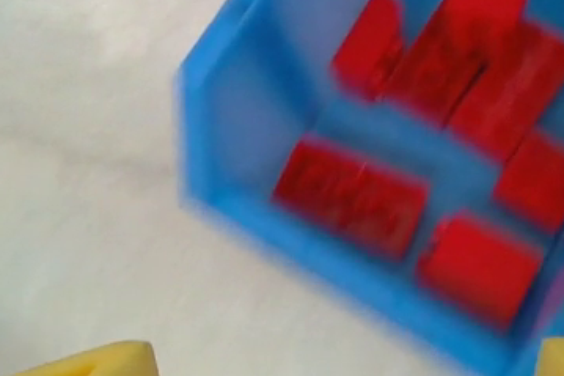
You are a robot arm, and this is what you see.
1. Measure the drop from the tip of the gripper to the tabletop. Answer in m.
0.193 m.
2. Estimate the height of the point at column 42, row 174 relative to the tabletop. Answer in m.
0.000 m.
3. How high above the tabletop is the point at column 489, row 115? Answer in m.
0.024 m.
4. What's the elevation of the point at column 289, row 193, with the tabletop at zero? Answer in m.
0.026 m.
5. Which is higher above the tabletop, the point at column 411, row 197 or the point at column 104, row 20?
The point at column 411, row 197.
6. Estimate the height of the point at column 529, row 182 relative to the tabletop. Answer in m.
0.025 m.
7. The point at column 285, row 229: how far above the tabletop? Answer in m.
0.056 m.
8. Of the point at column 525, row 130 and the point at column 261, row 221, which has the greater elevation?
The point at column 261, row 221.
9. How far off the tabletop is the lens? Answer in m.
0.291 m.
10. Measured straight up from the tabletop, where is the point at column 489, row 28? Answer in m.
0.056 m.
